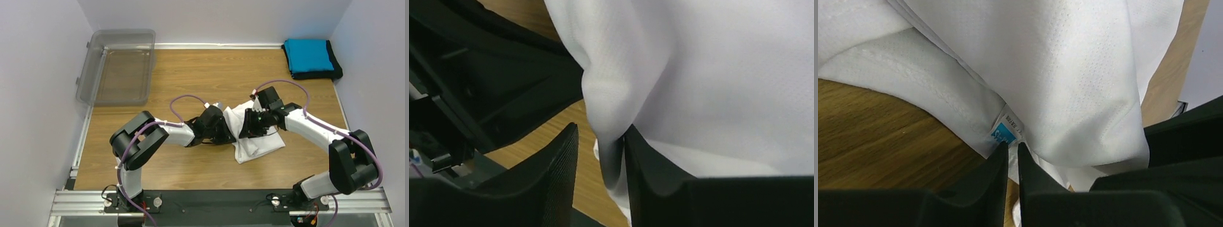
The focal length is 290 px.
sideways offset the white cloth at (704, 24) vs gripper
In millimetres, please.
right by 54 millimeters
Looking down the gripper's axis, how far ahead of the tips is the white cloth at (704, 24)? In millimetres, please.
40 millimeters
